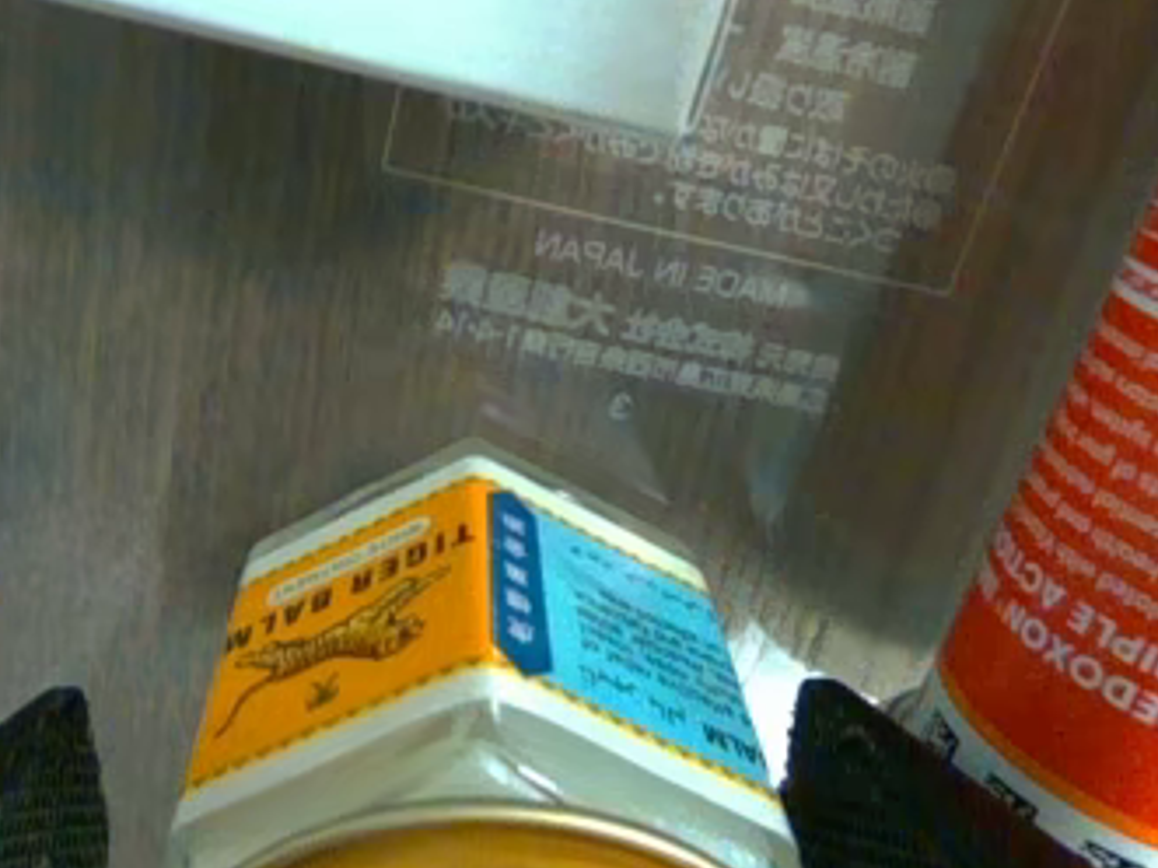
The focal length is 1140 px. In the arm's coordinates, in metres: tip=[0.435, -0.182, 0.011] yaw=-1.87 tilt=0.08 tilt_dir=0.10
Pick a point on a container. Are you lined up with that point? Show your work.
Container: at (477, 666)
Where the gripper would land: (452, 626)
Offset right in the image ~ 0.002 m
Offset up in the image ~ 0.020 m (measured parallel to the ground, though from here the point appears below the landing spot)
Image right, in the arm's axes = (cos(yaw), sin(yaw)) = (cos(-1.87), sin(-1.87)) = (-0.295, -0.956)
Image up, in the arm's axes = (-sin(yaw), cos(yaw)) = (0.956, -0.295)
Move = offset right * image right + offset up * image up = 0.002 * (-0.295, -0.956) + 0.020 * (0.956, -0.295) = (0.019, -0.008) m
Target = tip + move = (0.435, -0.182) + (0.019, -0.008) = (0.454, -0.190) m
Distance to move = sqrt(0.019**2 + (-0.008)**2) = 0.021 m
Lined up (within 0.02 m)? 0.021 >= 0.02, so no
